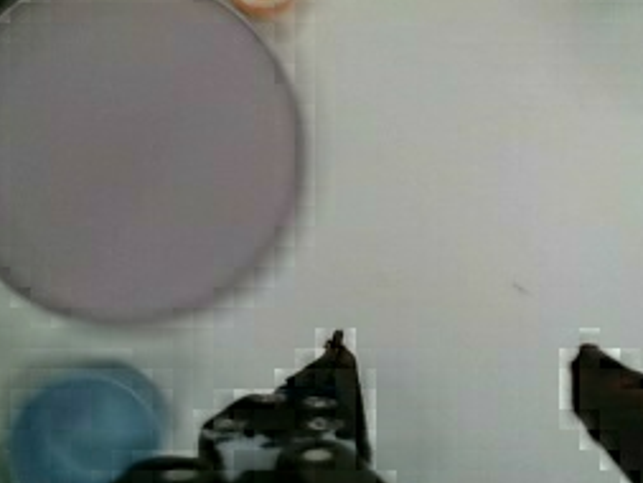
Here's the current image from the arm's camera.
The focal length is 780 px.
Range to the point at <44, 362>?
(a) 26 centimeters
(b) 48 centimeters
b
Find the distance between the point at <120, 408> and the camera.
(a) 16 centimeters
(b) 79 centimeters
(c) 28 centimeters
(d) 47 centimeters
d
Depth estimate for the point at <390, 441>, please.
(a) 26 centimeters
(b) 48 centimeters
b
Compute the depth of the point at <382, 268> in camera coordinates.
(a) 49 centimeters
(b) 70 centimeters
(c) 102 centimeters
a
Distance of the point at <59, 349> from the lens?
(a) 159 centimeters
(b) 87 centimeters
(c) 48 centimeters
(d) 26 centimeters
c
